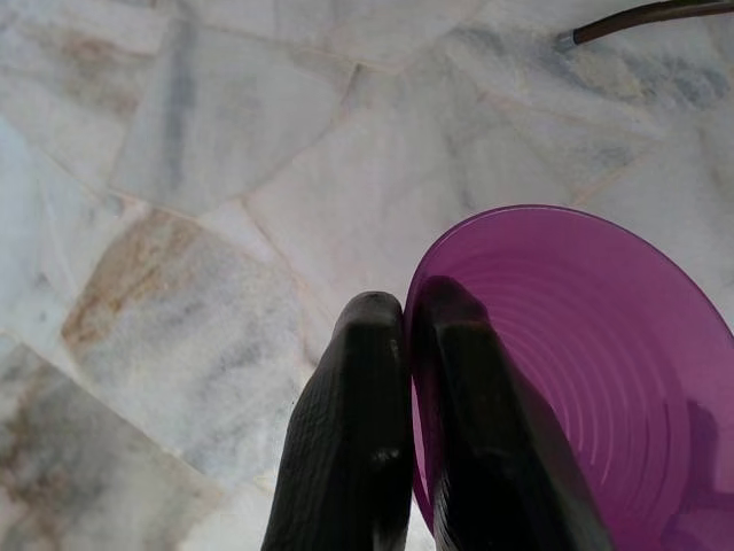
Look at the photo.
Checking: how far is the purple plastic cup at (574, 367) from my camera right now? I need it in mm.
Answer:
135 millimetres.
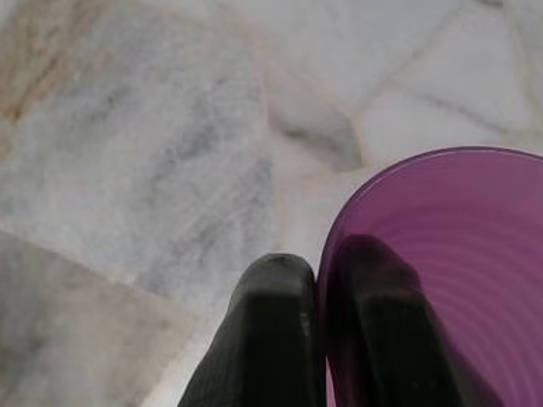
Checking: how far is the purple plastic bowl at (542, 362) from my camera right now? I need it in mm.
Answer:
126 millimetres.
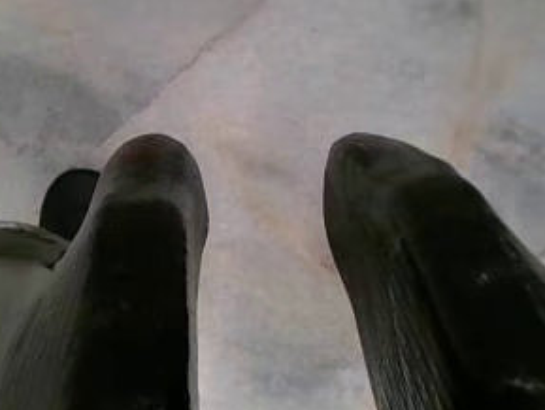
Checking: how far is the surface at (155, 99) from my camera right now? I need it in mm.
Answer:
647 millimetres.
